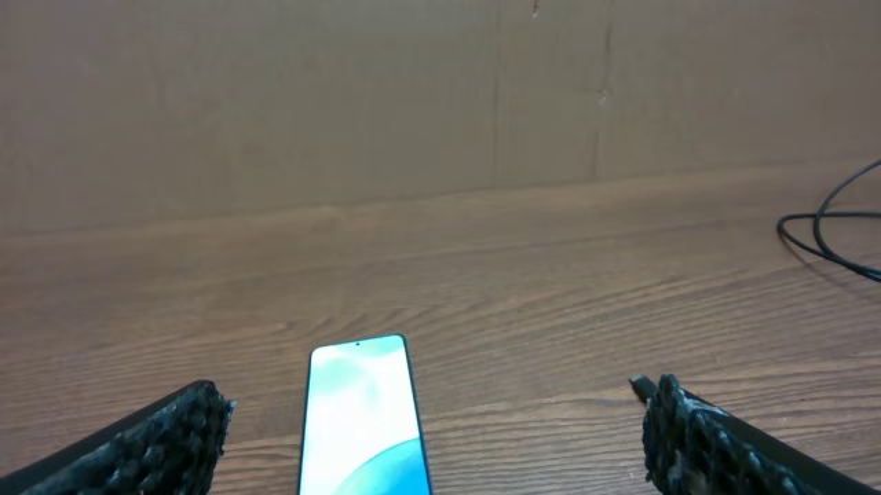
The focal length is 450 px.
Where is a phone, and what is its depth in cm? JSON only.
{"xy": [362, 448], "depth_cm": 27.1}
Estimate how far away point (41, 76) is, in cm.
50.4
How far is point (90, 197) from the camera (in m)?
0.573
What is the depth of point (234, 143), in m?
0.566
